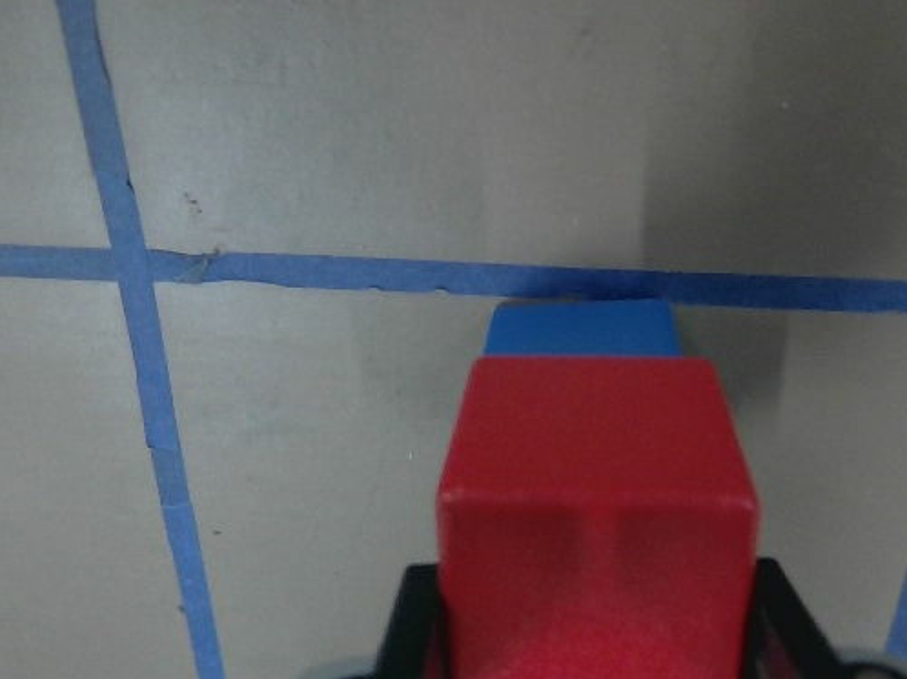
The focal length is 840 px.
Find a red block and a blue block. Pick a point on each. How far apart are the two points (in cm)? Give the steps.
Red block: at (598, 503), depth ≈ 12.8 cm
Blue block: at (638, 328), depth ≈ 21.4 cm
Difference in the image plane ≈ 2.9 cm
Depth difference = 21.4 - 12.8 = 8.6 cm
Distance = √(difference in the image plane² + depth difference²) = √(2.9² + 8.6²) = 9.1 cm
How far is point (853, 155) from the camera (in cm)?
21.0
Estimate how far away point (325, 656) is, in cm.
29.8
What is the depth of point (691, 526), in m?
0.128
